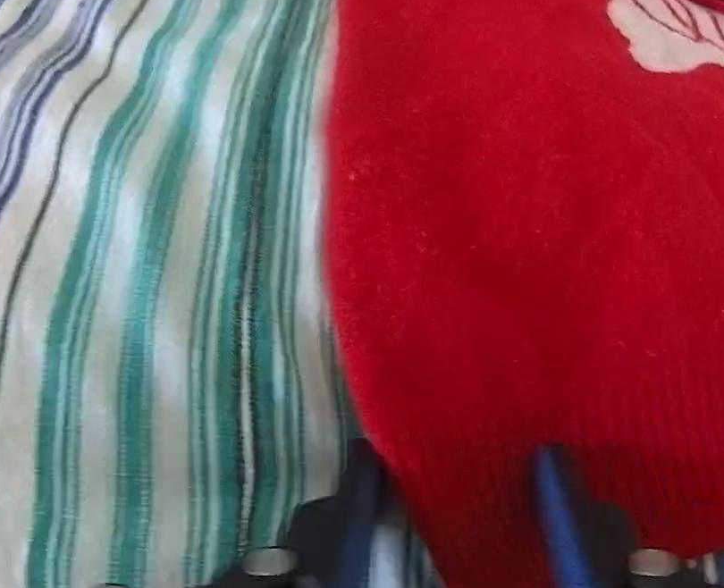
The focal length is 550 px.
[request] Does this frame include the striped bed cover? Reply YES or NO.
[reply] YES.
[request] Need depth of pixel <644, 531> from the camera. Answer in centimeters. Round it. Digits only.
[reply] 11
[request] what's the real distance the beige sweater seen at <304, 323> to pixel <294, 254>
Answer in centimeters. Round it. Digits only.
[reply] Not found.
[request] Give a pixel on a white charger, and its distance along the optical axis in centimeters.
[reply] No white charger in this image.
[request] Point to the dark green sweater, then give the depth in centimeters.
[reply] Not in view.
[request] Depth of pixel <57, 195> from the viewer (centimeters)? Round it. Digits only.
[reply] 14
